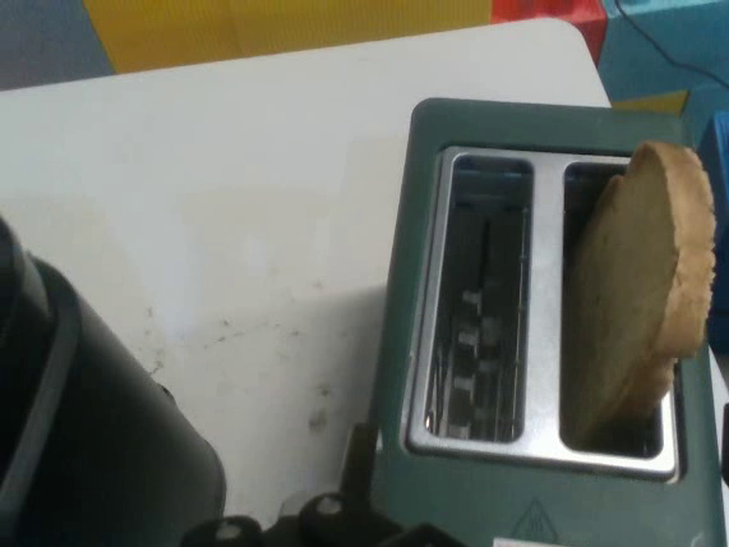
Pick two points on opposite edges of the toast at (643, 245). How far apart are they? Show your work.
Real size ≈ 10.6 cm
Endpoints: (623, 425), (655, 141)
Size in pixels = √((655 - 623)² + (425 - 141)²) = 286 px
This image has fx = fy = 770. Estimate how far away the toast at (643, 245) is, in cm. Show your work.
Depth = focal length × real size / size in pixels = 770 × 10.6 / 286 = 28.5 cm
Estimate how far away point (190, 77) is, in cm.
59.9
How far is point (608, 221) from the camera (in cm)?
32.6
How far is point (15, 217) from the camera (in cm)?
53.2
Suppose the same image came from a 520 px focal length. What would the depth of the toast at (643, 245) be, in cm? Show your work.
Depth = focal length × real size / size in pixels = 520 × 10.6 / 286 = 19.3 cm
